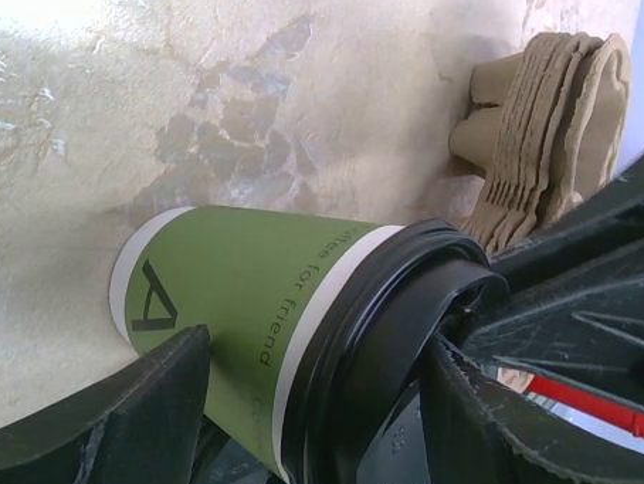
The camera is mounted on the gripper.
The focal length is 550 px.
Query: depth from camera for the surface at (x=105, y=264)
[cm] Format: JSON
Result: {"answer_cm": 19.6}
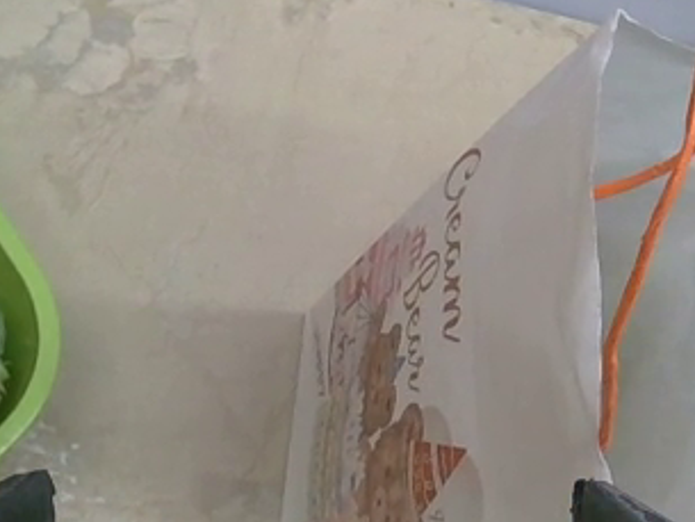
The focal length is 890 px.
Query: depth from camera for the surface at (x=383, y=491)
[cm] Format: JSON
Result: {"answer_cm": 32.6}
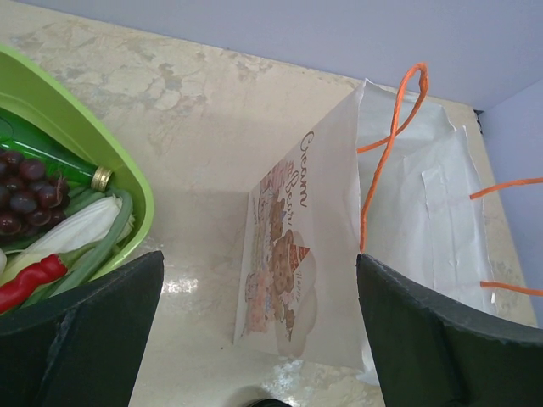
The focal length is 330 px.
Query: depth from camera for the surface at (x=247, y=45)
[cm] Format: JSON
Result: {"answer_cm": 54.9}
